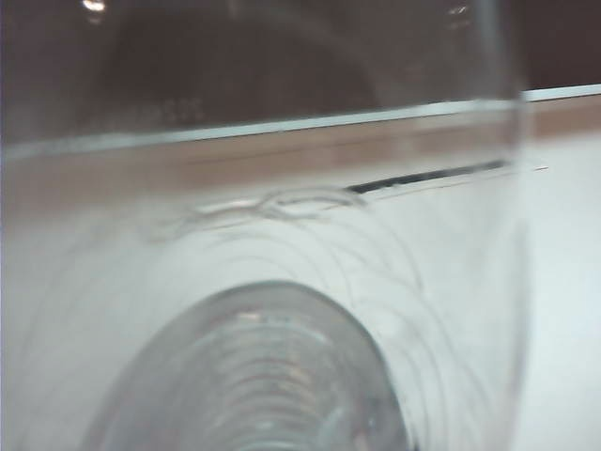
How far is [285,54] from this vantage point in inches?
16.91

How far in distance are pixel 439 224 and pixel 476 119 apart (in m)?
0.260

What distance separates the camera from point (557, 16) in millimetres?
519

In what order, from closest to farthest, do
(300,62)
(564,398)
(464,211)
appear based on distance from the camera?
1. (564,398)
2. (464,211)
3. (300,62)

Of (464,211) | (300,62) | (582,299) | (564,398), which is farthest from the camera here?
(300,62)

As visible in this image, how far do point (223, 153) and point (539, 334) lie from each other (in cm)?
31.8

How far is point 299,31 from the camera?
1.381ft

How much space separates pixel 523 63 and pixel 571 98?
0.488ft

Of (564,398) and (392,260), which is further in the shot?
(392,260)

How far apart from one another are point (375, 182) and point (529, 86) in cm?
32.6

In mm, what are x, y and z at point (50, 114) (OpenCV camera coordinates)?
(-229, -100, 380)

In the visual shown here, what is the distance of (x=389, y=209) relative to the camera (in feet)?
1.217

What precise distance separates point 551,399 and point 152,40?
1.316 ft

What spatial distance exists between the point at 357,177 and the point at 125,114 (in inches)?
8.97

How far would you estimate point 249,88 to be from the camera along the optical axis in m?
0.436

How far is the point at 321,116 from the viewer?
488 millimetres

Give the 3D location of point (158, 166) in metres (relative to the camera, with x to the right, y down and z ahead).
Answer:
(-0.141, -0.056, 0.401)

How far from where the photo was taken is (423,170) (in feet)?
1.417

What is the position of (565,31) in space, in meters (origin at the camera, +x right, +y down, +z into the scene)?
(0.326, -0.247, 0.540)

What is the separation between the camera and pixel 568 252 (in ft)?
1.099

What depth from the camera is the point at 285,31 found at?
416 mm

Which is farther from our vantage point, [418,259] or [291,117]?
[291,117]

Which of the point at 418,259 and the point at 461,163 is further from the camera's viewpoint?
the point at 461,163
